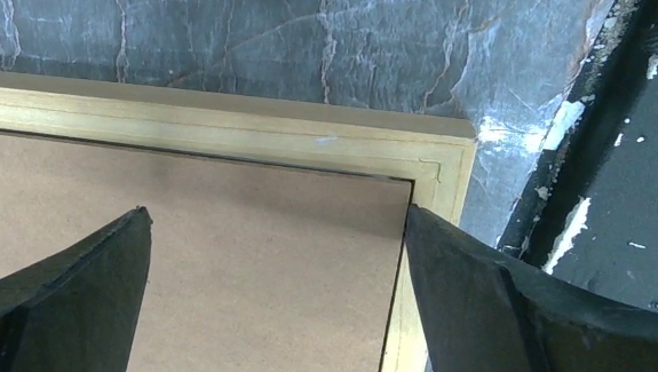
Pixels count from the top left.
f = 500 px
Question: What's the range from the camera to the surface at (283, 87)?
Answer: The image puts the surface at (283, 87) at a depth of 15.5 centimeters.

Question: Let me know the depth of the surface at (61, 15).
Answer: The z-distance from the camera to the surface at (61, 15) is 15.0 centimeters.

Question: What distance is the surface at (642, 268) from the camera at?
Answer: The surface at (642, 268) lies at roughly 17.2 centimeters from the camera.

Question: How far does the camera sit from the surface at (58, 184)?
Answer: The distance from the camera to the surface at (58, 184) comes out to 16.4 centimeters.

